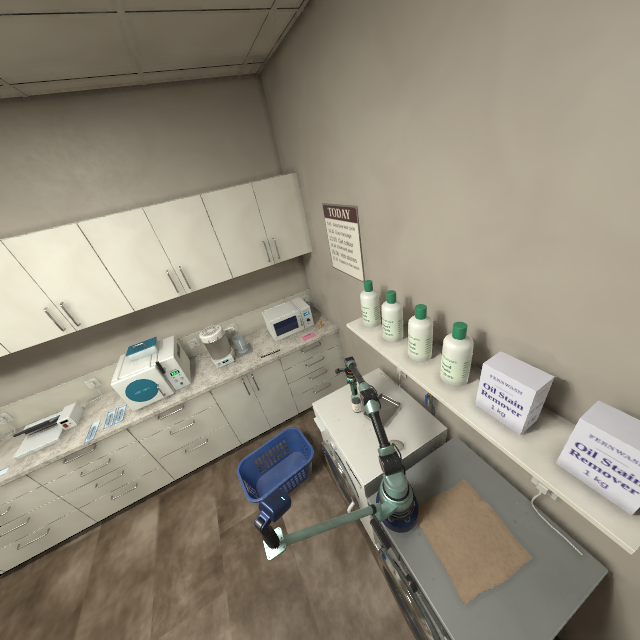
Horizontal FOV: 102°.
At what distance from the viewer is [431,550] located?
38.97 inches

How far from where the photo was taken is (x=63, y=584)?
182.9 centimetres

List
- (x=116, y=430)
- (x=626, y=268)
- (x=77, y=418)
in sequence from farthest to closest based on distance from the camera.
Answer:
(x=77, y=418), (x=116, y=430), (x=626, y=268)

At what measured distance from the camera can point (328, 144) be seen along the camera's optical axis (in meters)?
1.397

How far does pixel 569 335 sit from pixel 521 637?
3.081 ft

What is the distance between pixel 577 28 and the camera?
1.661 feet

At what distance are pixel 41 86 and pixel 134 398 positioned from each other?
6.113ft

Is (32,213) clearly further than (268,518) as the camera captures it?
Yes

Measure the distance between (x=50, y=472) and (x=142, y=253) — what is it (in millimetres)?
1622

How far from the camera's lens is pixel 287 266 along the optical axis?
246.2cm

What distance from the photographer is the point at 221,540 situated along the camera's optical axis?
6.150 feet

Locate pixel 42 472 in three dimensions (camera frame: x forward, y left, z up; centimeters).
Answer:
(171.8, 186.4, -102.5)

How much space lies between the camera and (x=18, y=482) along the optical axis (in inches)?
66.00

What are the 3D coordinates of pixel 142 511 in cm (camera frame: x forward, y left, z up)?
(215.5, 149.6, -161.4)

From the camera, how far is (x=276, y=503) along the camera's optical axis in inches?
27.66

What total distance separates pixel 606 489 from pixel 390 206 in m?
1.139

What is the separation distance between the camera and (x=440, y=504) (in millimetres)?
1104

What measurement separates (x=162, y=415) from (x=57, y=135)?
6.203 ft

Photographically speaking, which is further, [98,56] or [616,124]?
[98,56]

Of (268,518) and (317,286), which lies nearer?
(268,518)

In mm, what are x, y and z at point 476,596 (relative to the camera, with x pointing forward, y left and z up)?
(872, -534, -943)

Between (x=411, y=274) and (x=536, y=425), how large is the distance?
724 mm

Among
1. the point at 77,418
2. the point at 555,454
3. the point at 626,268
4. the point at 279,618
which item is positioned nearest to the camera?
the point at 626,268
